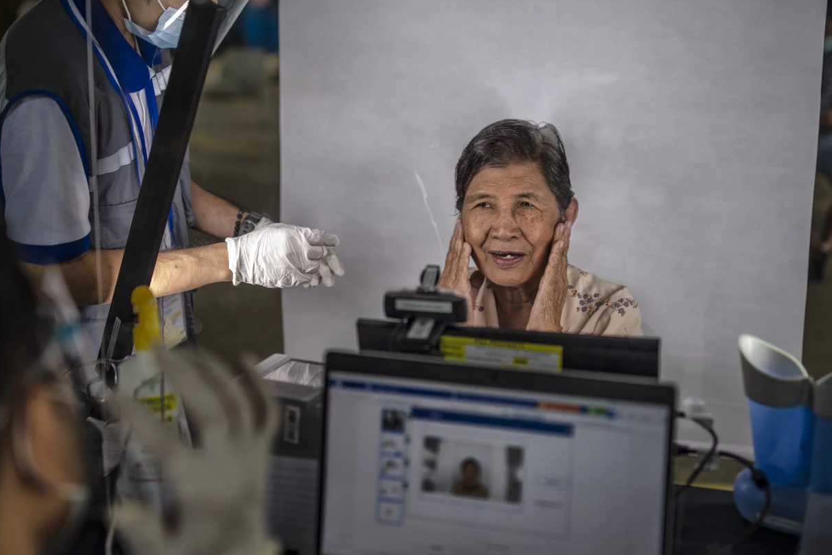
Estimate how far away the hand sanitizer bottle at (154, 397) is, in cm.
129.1
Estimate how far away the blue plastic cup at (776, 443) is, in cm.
144.7
